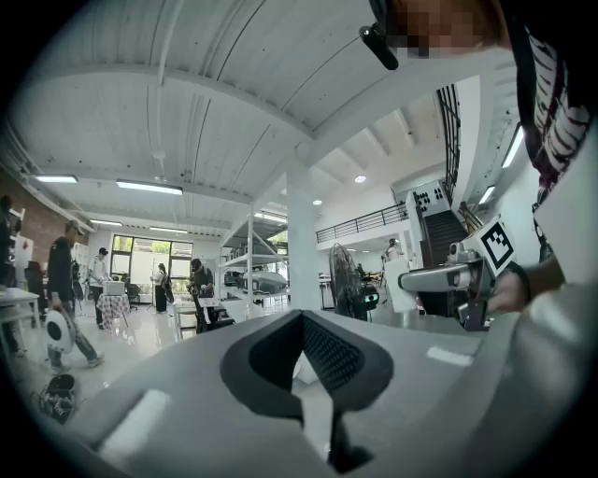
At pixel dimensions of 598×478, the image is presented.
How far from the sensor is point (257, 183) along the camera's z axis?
2.537 m

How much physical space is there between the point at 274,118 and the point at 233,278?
101.81 inches

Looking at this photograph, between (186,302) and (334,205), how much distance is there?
772.1 centimetres

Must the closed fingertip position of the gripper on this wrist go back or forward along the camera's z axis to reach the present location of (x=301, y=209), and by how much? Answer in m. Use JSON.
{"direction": "forward", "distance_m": 1.475}

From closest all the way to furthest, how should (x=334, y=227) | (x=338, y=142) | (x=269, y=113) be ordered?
(x=269, y=113), (x=338, y=142), (x=334, y=227)

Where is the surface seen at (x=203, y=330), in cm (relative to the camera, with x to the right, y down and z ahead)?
(-126.9, 118.5, 144.3)

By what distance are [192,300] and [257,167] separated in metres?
2.678

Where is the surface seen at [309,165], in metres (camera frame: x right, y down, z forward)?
(0.129, -1.016, 1.799)

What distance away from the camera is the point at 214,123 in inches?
48.27

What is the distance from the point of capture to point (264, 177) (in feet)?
7.864

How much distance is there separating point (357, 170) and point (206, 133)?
7.098m

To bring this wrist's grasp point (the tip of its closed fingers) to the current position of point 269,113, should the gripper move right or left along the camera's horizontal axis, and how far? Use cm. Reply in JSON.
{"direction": "left", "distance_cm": 30.8}

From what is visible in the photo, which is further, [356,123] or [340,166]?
[340,166]

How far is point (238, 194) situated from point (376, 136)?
242.22 inches

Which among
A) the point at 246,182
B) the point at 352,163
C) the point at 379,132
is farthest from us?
the point at 352,163

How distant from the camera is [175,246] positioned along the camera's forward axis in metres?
4.367

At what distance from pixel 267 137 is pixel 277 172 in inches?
22.54

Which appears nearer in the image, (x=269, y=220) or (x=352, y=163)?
(x=269, y=220)

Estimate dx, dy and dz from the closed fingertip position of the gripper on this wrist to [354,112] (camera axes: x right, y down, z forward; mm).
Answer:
(514, -1283, 924)

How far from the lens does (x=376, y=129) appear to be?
4.505 metres

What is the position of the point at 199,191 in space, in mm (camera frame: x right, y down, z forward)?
(-1914, -912, 2273)

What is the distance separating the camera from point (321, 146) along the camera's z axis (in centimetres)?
145.1

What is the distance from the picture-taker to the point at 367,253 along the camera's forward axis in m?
7.053

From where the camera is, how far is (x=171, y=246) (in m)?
4.280

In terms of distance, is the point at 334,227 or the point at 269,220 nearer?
the point at 269,220

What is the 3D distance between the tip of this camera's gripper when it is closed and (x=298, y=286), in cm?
137.2

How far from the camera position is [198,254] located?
15.758 feet
